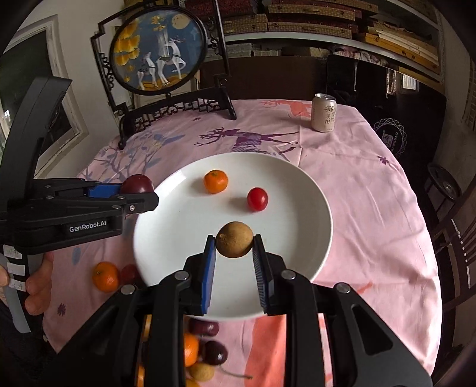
Q1. Would a right-to-left scan of this photo reach the plum before the small brown round fruit at (234, 239)?
A1. no

Q2. If columns are counted from the image's left edge, is the tomato at (257, 198)'s column number minus the framed deer screen's positive or negative?
A2. positive

Q3. Does the framed deer screen fall short of being as close to the camera as the plum?
A3. yes

Q4. Coming at the plum from the side opposite the mandarin at (215, 181): is that the left or right in the camera image?
A4. left

Q5. With y pointing up, when moving the mouse from the framed deer screen to the plum, is the vertical offset positive or negative?
A5. negative

Q6. Viewed from the camera, which direction does the framed deer screen move if it trades places with the tomato at (257, 198): left or right?
A6. right

